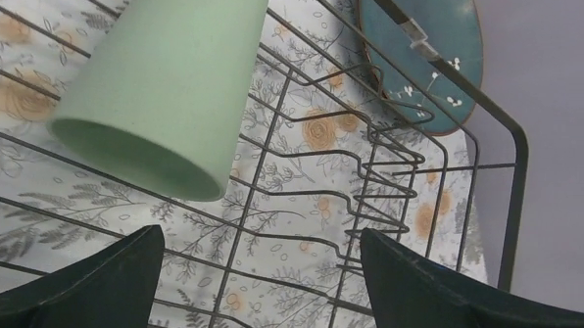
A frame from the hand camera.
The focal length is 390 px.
### Splitting the image down the middle and listing items per half, on which half's list, right or left, does the round teal plate at pixel (437, 1) not appear?
[a] left [b] right
[a] left

### Which side border of the image, right or left, has more space between it and the round teal plate at pixel (437, 1)?
[a] left [b] right
[a] left

